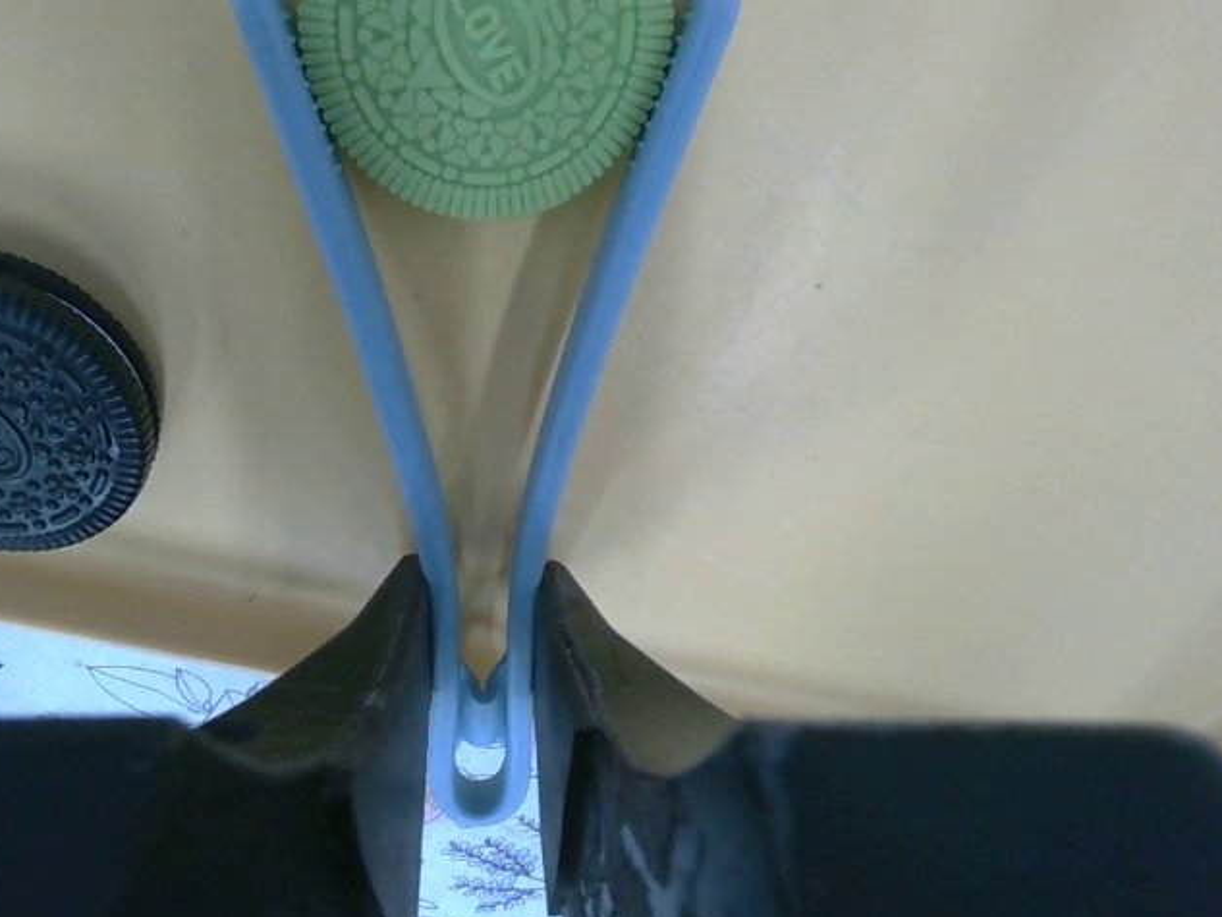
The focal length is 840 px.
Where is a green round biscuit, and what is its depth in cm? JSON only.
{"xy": [483, 95], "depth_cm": 9.9}
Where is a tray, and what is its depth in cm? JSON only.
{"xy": [933, 502], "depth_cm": 14.7}
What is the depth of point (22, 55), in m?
0.102
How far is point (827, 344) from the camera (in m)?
0.129
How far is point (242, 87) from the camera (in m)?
0.105
